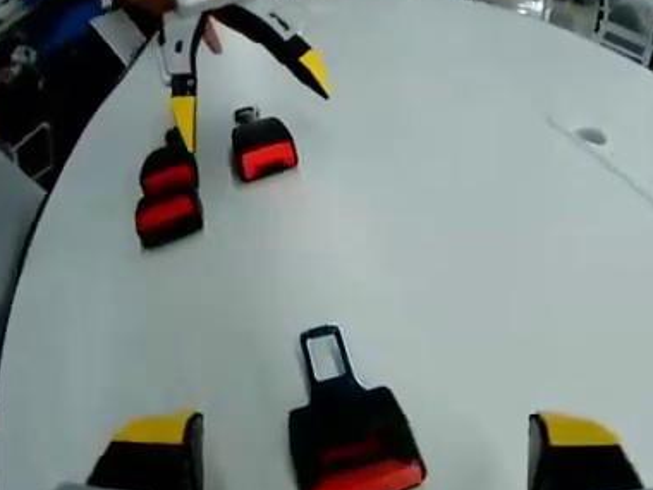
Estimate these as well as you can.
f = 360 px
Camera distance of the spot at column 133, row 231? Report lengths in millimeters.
About 276 mm.
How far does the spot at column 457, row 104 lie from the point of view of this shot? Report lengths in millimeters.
About 370 mm.
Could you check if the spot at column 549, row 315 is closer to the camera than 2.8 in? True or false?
False.
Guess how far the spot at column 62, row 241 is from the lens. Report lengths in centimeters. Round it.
About 29 cm.
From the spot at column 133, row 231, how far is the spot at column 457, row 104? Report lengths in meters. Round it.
About 0.36 m.
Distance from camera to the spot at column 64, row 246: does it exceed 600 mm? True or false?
False.
